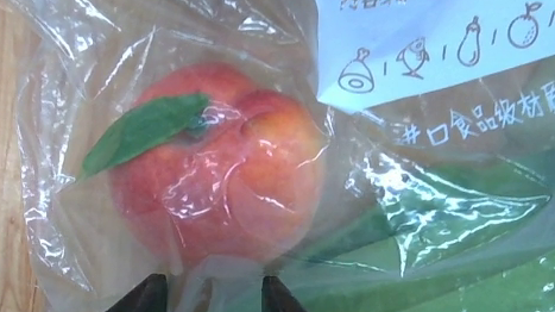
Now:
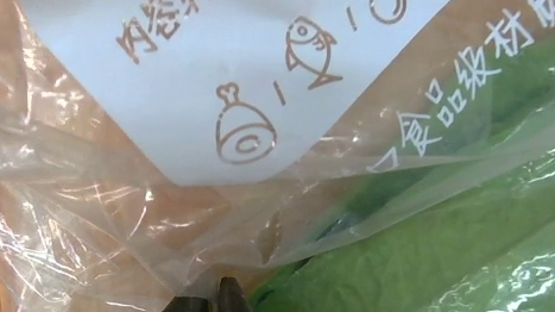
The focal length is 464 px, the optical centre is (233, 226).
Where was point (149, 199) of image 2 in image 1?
hidden
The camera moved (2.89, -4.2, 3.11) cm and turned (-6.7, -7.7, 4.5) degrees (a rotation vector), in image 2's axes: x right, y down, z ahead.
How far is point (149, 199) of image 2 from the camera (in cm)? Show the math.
Same point in image 1: hidden, so can't triangulate
Depth by eye ≈ 16.2 cm
